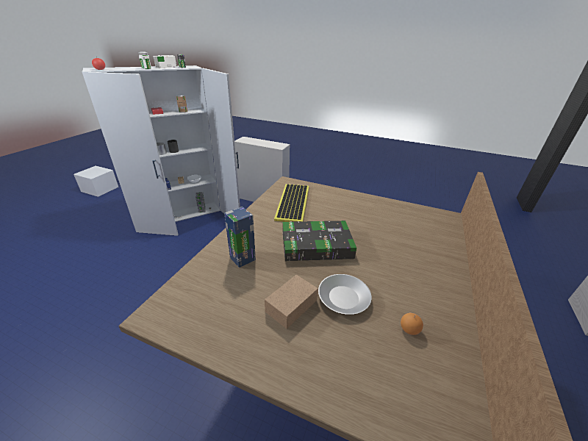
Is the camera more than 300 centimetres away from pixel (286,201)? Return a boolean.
false

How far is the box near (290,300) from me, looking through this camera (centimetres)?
85.2 centimetres

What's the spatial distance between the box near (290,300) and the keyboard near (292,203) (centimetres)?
64.5 centimetres

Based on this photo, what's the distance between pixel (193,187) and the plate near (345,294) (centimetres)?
215.9 centimetres

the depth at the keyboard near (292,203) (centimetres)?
141.3 centimetres

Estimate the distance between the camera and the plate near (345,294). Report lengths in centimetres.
94.9 centimetres

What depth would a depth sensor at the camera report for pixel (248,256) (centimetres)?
104.9 centimetres

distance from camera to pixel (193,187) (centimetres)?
271.3 centimetres

